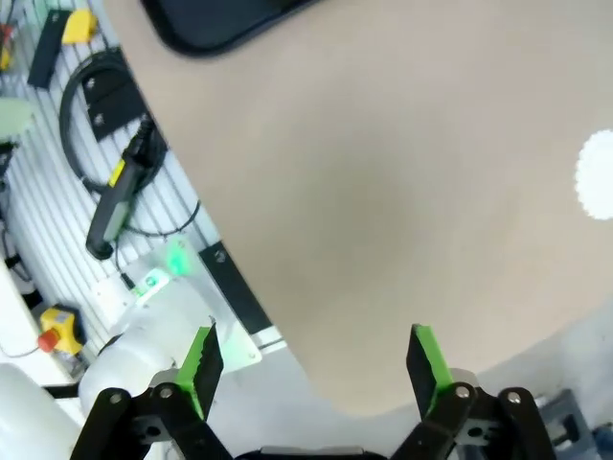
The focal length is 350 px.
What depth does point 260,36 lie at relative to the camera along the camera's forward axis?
0.272 m

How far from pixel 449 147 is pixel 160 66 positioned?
0.284m

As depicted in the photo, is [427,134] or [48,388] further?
[48,388]

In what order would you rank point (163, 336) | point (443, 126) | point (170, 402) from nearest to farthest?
point (170, 402) < point (443, 126) < point (163, 336)

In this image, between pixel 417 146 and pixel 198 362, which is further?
pixel 417 146

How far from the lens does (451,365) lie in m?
0.359

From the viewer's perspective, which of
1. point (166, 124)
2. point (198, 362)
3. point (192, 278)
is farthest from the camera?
point (192, 278)

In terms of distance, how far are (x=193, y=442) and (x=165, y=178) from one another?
1.523 feet

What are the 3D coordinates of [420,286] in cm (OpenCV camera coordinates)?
(11.1, 4.6, 33.2)

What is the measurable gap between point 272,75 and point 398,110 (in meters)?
0.116

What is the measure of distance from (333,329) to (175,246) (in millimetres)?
285

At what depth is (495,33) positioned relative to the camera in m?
0.245

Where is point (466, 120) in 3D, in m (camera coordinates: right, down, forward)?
(0.142, -0.108, 0.277)

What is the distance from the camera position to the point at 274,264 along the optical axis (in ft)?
1.115

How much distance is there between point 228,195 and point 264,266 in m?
0.078

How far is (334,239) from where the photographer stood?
326mm

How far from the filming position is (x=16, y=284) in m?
0.544

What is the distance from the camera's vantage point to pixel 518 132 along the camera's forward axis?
0.273 meters

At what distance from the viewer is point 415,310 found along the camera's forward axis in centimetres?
34.1

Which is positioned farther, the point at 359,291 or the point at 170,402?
the point at 359,291

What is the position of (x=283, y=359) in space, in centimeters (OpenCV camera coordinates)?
(-4.2, 20.5, 57.1)

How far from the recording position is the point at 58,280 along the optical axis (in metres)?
0.569

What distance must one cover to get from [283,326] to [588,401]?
1.933 metres
